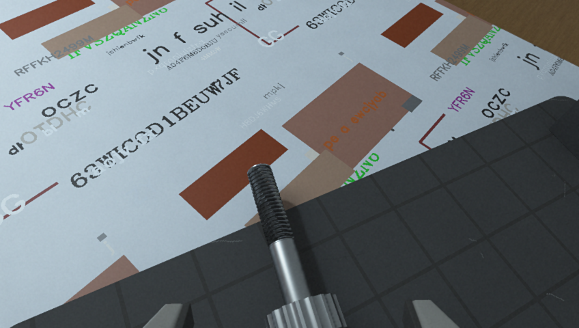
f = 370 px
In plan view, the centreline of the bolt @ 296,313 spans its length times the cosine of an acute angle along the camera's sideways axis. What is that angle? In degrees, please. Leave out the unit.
73
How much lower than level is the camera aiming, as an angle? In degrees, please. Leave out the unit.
56
